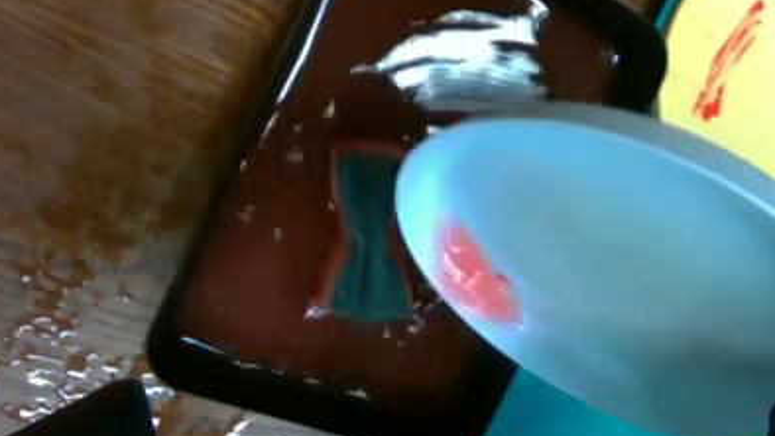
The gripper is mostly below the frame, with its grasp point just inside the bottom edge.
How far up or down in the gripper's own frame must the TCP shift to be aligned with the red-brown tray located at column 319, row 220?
Down 3.7 inches.
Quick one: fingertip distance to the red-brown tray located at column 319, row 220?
10.3 inches.
